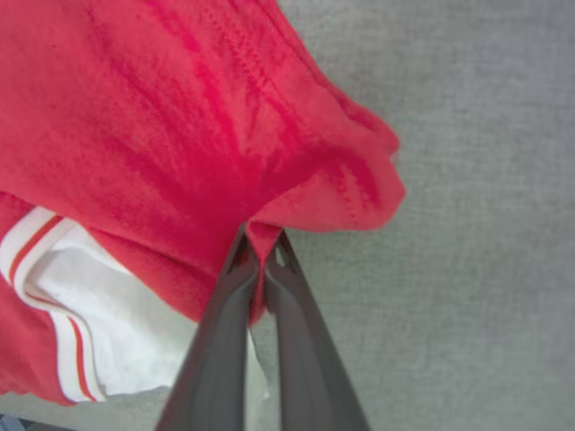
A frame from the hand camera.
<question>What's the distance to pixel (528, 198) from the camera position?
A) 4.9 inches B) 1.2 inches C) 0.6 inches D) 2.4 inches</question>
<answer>A)</answer>
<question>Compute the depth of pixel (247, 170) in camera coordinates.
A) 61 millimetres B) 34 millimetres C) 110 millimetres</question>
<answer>C)</answer>
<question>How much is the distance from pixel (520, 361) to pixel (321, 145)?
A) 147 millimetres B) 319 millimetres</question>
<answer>A)</answer>
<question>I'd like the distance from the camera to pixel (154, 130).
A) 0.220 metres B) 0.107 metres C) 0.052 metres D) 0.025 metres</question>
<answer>B)</answer>
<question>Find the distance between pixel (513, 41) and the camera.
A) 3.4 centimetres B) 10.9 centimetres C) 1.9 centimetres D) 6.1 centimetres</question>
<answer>B)</answer>
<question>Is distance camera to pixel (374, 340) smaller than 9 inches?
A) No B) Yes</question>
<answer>B)</answer>
